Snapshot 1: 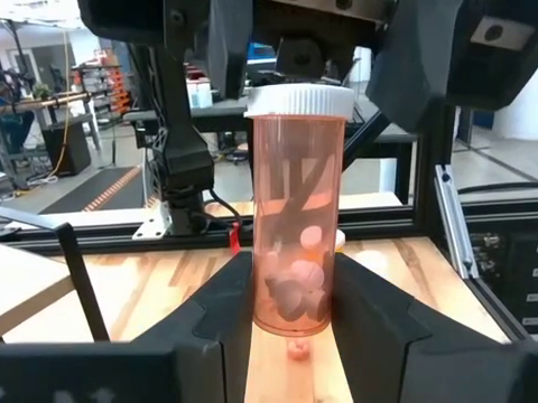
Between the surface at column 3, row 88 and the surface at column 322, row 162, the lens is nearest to the surface at column 322, row 162.
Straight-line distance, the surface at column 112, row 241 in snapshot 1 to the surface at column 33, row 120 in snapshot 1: 4201 mm.
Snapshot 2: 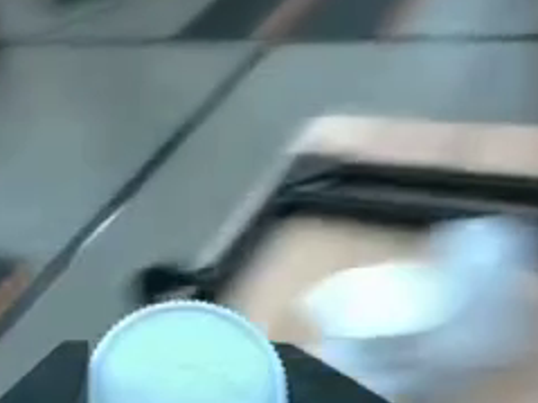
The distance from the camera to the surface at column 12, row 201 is 2319 mm.
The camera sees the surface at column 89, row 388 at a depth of 87 mm.
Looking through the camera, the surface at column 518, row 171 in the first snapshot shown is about 2826 mm away.
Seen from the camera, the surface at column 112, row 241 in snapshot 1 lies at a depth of 547 mm.
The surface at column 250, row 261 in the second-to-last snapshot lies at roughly 98 mm from the camera.
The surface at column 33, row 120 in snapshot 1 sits 3895 mm from the camera.
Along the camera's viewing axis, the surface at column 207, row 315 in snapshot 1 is 67 mm out.
